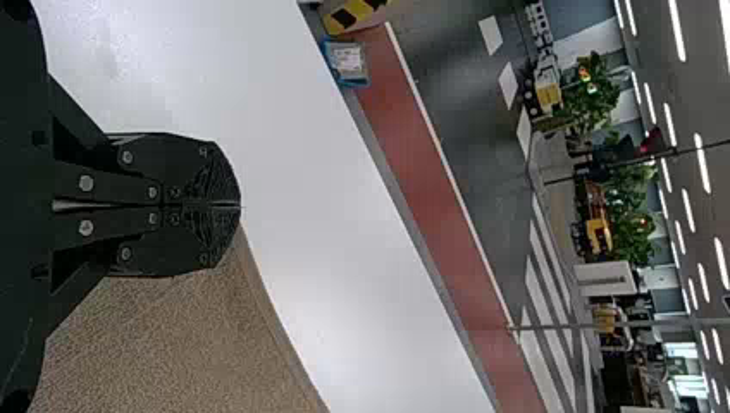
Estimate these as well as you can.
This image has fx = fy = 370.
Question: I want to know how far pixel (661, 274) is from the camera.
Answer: 1132 cm.

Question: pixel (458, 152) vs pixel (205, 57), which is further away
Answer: Pixel (458, 152).

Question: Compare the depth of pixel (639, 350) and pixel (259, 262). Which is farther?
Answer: Pixel (639, 350).

